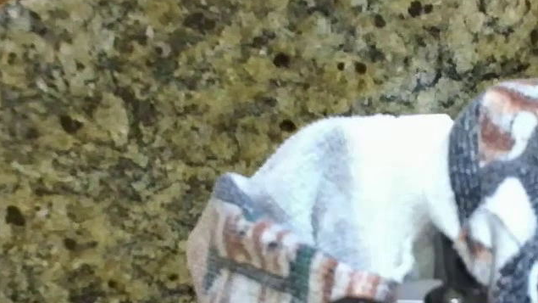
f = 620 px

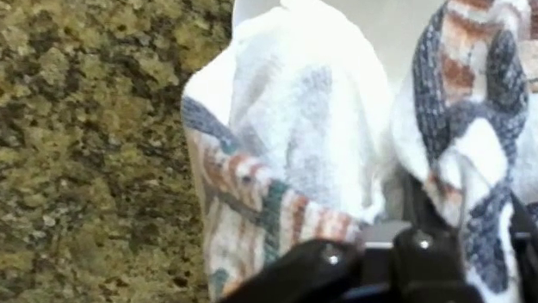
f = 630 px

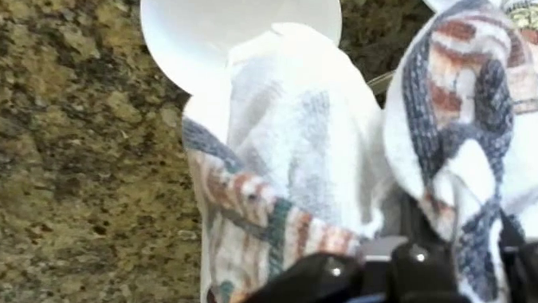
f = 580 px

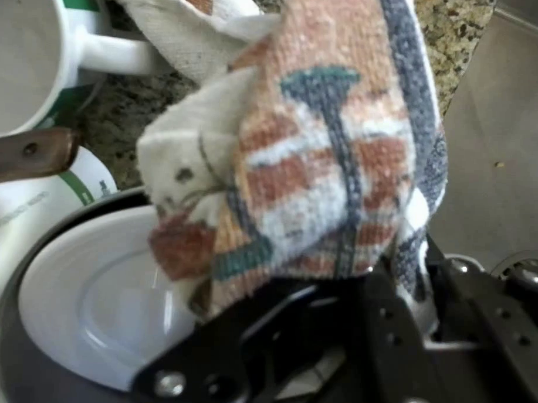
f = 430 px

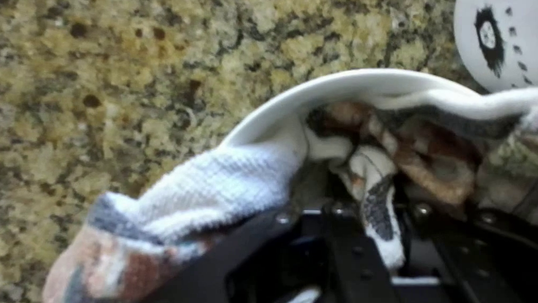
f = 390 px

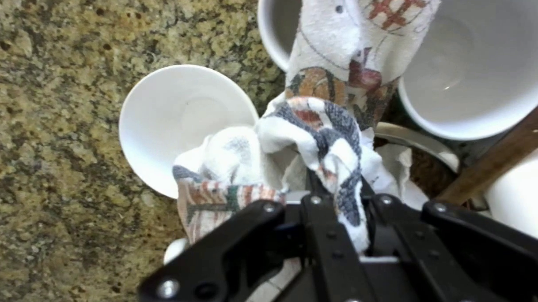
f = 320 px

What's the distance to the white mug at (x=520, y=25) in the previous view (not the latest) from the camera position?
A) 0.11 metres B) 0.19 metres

A) 0.11 metres

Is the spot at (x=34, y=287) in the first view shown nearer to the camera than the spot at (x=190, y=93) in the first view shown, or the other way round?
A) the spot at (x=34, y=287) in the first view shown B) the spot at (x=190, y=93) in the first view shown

B) the spot at (x=190, y=93) in the first view shown

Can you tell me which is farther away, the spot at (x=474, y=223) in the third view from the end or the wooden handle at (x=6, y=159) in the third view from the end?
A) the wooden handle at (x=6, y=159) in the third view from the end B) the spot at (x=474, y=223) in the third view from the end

B) the spot at (x=474, y=223) in the third view from the end

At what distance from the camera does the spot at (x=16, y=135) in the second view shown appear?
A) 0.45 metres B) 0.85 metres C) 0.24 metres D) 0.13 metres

A) 0.45 metres

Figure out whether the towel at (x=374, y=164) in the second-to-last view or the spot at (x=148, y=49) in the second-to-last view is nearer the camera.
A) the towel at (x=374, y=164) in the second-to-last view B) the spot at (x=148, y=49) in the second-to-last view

A) the towel at (x=374, y=164) in the second-to-last view

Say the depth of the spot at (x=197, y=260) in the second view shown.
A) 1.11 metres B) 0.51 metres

B) 0.51 metres

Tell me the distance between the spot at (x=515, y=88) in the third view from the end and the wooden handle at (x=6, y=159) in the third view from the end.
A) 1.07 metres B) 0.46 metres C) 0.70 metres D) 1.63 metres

B) 0.46 metres

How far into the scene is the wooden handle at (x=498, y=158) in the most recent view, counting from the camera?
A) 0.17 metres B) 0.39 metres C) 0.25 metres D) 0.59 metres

C) 0.25 metres

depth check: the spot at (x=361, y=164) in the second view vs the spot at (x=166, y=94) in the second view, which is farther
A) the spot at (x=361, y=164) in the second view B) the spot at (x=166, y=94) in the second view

B) the spot at (x=166, y=94) in the second view

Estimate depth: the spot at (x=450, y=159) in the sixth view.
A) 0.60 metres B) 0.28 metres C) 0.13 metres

B) 0.28 metres

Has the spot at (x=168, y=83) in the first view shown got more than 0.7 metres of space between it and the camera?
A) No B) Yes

A) No

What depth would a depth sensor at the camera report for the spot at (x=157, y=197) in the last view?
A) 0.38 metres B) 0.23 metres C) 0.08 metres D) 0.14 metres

A) 0.38 metres

